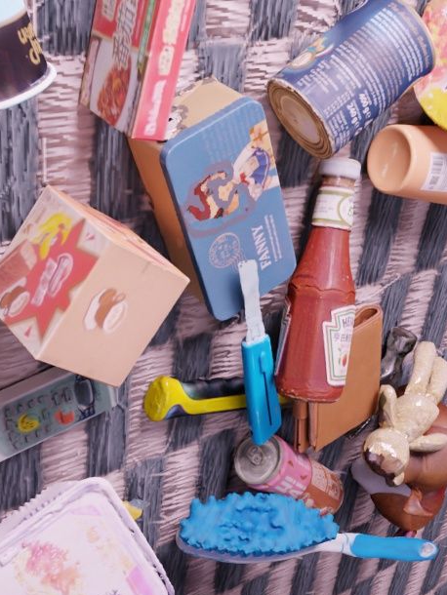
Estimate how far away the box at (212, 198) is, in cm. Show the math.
Edges: (187, 87), (263, 294)
True span across the view ≈ 16.7 cm
Span in pixels = √((263 - 187)² + (294 - 87)²) = 221 px
Focal length ≈ 900 px
Depth = focal length × true span / span in pixels = 900 × 16.7 / 221 = 68.0 cm
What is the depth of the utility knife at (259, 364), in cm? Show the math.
Edges: (242, 261), (268, 439)
True span across the view ≈ 15.2 cm
Span in pixels = √((268 - 242)² + (439 - 261)²) = 180 px
Depth = focal length × true span / span in pixels = 900 × 15.2 / 180 = 76.0 cm
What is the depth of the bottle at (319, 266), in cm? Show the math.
Edges: (341, 157), (307, 401)
True span across the view ≈ 21.0 cm
Span in pixels = √((341 - 307)² + (401 - 157)²) = 246 px
Depth = focal length × true span / span in pixels = 900 × 21.0 / 246 = 76.8 cm
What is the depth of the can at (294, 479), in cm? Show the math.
Edges: (234, 451), (343, 491)
True span across the view ≈ 12.1 cm
Span in pixels = √((343 - 234)² + (491 - 451)²) = 116 px
Depth = focal length × true span / span in pixels = 900 × 12.1 / 116 = 93.9 cm
